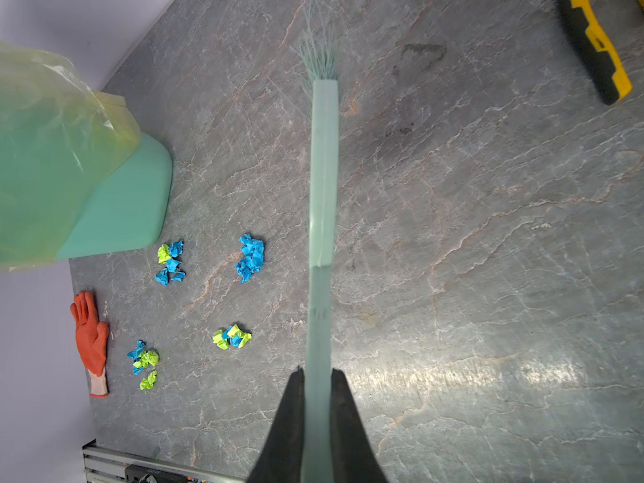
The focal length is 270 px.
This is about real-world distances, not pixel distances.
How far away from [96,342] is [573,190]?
811 mm

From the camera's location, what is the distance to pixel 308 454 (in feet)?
0.239

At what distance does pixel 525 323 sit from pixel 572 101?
16.8cm

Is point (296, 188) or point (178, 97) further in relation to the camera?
point (178, 97)

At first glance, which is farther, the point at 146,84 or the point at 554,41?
the point at 146,84

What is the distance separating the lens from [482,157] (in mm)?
240

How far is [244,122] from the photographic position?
0.367 m

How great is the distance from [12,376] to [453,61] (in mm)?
975

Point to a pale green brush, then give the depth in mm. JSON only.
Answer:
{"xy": [323, 168], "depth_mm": 99}

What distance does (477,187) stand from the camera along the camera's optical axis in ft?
0.798

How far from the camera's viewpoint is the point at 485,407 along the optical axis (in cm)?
25.1

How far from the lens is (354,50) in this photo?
289 millimetres

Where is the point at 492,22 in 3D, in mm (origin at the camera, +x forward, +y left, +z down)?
(231, -146, -176)

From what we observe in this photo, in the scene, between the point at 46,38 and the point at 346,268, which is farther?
the point at 46,38

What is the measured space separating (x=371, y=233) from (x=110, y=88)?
24.38 inches

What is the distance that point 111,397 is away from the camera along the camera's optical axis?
23.31 inches

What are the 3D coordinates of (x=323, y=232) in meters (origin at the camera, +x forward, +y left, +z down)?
(0.102, -0.001, -0.003)

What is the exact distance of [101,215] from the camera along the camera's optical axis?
366 millimetres
